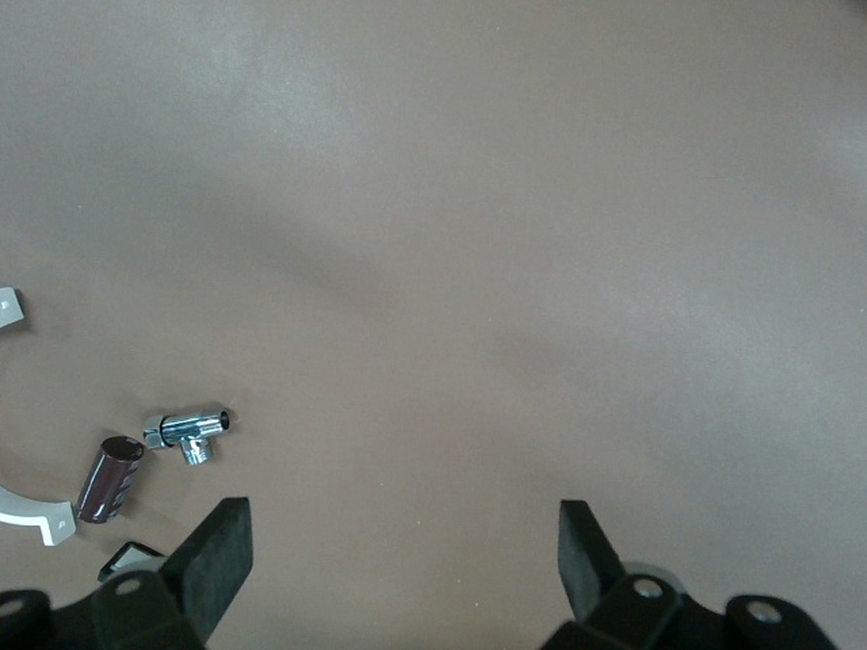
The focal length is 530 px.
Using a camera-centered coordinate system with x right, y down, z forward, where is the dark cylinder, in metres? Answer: -0.237, 0.094, 0.386
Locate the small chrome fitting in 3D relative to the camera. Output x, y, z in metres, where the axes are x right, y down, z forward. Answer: -0.180, 0.072, 0.382
